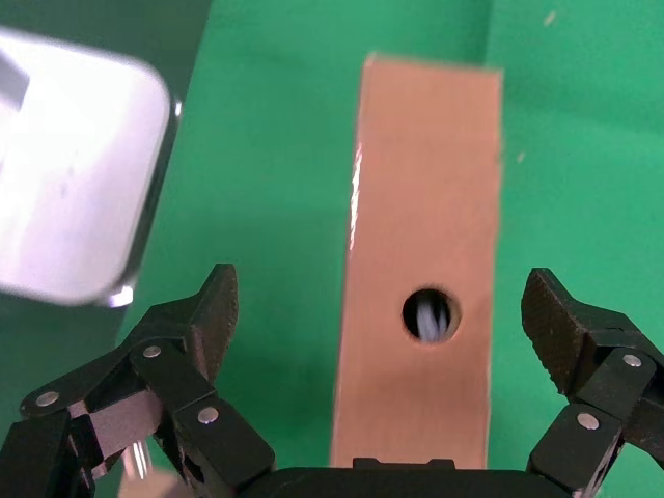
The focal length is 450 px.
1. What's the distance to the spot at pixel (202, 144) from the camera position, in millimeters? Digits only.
433
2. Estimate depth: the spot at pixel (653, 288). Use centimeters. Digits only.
37.1
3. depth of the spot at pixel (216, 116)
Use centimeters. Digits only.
43.6
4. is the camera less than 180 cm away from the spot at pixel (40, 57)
Yep
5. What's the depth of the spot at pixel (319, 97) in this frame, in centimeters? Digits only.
42.7
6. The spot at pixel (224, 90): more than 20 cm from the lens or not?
Yep
